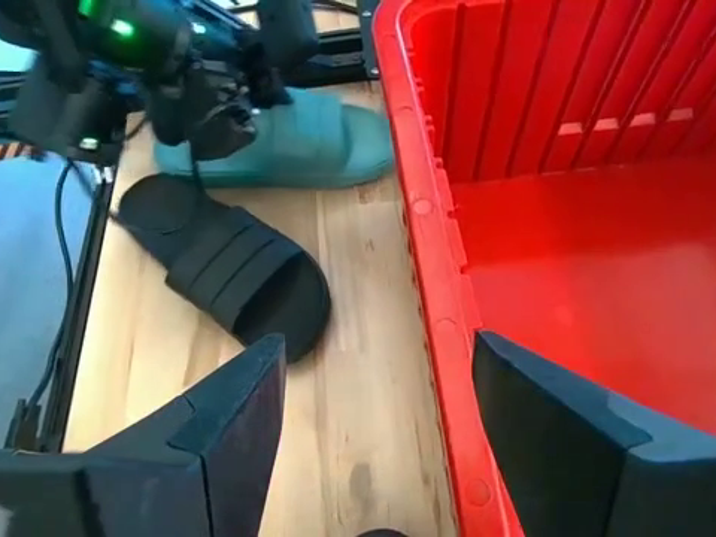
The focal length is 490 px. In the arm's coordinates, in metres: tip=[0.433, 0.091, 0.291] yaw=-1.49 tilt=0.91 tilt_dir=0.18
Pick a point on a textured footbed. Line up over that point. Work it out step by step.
Textured footbed: at (166, 206)
Where the gripper would land: (403, 502)
Offset right in the picture ≈ -0.208 m
Offset up in the picture ≈ 0.256 m
Picture right, in the arm's axes = (cos(yaw), sin(yaw)) = (cos(-1.49), sin(-1.49)) = (0.081, -0.997)
Picture up, in the arm's axes = (-sin(yaw), cos(yaw)) = (0.997, 0.081)
Move = offset right × picture right + offset up × picture up = -0.208 × (0.081, -0.997) + 0.256 × (0.997, 0.081) = (0.238, 0.228) m
Target = tip + move = (0.433, 0.091) + (0.238, 0.228) = (0.671, 0.319) m
Length of the move = √(0.238² + 0.228²) = 0.330 m
Lined up already (within 0.02 m)? 0.330 ≥ 0.02, so no
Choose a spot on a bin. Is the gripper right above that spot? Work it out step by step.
Bin: at (600, 117)
Where the gripper would land: (403, 502)
Offset right in the picture ≈ 0.188 m
Offset up in the picture ≈ 0.288 m
Picture right, in the arm's axes = (cos(yaw), sin(yaw)) = (cos(-1.49), sin(-1.49)) = (0.081, -0.997)
Picture up, in the arm's axes = (-sin(yaw), cos(yaw)) = (0.997, 0.081)
Move = offset right × picture right + offset up × picture up = 0.188 × (0.081, -0.997) + 0.288 × (0.997, 0.081) = (0.302, -0.164) m
Target = tip + move = (0.433, 0.091) + (0.302, -0.164) = (0.735, -0.073) m
Length of the move = √(0.302² + (-0.164)²) = 0.344 m
Lined up (within 0.02 m)? 0.344 ≥ 0.02, so no
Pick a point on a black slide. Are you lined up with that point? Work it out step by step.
Black slide: at (242, 270)
Where the gripper would land: (403, 502)
Offset right in the picture ≈ -0.121 m
Offset up in the picture ≈ 0.171 m
Picture right, in the arm's axes = (cos(yaw), sin(yaw)) = (cos(-1.49), sin(-1.49)) = (0.081, -0.997)
Picture up, in the arm's axes = (-sin(yaw), cos(yaw)) = (0.997, 0.081)
Move = offset right × picture right + offset up × picture up = -0.121 × (0.081, -0.997) + 0.171 × (0.997, 0.081) = (0.161, 0.134) m
Target = tip + move = (0.433, 0.091) + (0.161, 0.134) = (0.594, 0.225) m
Length of the move = √(0.161² + 0.134²) = 0.209 m
Lined up (within 0.02 m)? 0.209 ≥ 0.02, so no
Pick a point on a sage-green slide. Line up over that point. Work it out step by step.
Sage-green slide: at (321, 148)
Where the gripper would land: (403, 502)
Offset right in the picture ≈ -0.055 m
Offset up in the picture ≈ 0.294 m
Picture right, in the arm's axes = (cos(yaw), sin(yaw)) = (cos(-1.49), sin(-1.49)) = (0.081, -0.997)
Picture up, in the arm's axes = (-sin(yaw), cos(yaw)) = (0.997, 0.081)
Move = offset right × picture right + offset up × picture up = -0.055 × (0.081, -0.997) + 0.294 × (0.997, 0.081) = (0.289, 0.079) m
Target = tip + move = (0.433, 0.091) + (0.289, 0.079) = (0.722, 0.170) m
Length of the move = √(0.289² + 0.079²) = 0.300 m
Lined up already (within 0.02 m)? 0.300 ≥ 0.02, so no
